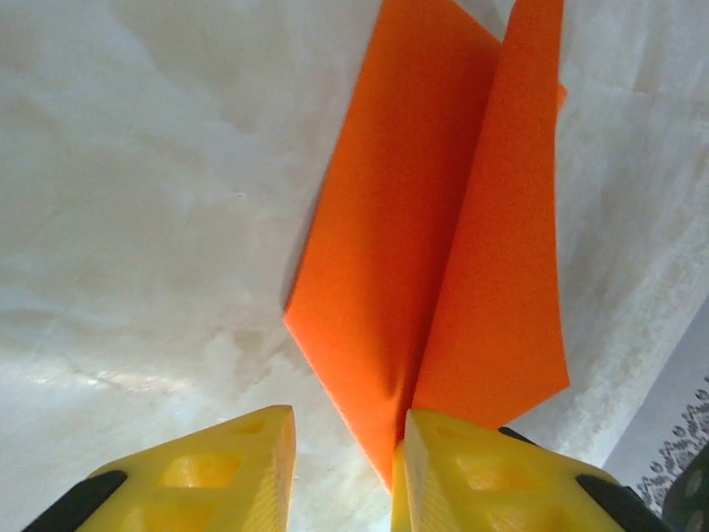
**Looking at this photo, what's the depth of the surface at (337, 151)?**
11.8 cm

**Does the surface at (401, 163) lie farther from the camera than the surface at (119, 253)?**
yes

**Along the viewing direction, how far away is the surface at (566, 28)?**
15.8 cm

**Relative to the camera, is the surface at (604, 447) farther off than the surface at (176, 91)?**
yes

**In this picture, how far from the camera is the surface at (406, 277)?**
14.7 cm

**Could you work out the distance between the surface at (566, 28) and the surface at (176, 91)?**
14.5 cm

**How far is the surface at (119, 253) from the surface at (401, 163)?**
8.0 cm

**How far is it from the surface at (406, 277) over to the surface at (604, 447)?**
53.9 cm

